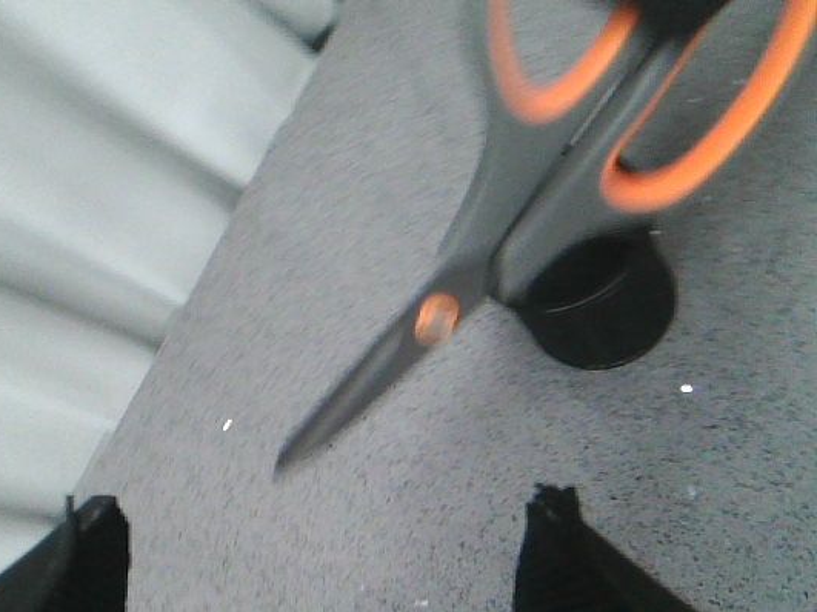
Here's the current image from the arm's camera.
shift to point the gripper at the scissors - Right: 2.2 inches, up: 1.6 inches
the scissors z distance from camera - 7.2 inches
